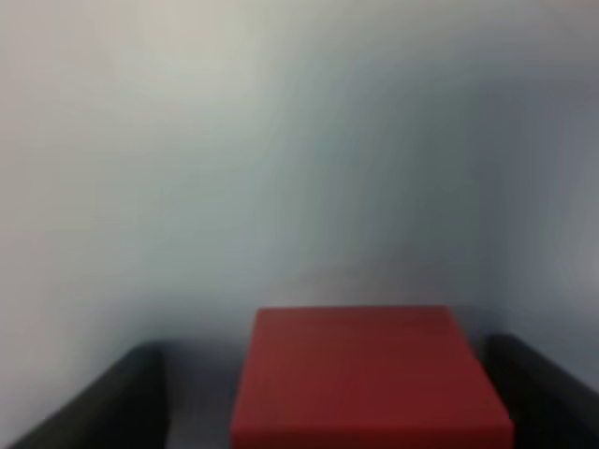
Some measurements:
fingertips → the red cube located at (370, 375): 2.6 cm
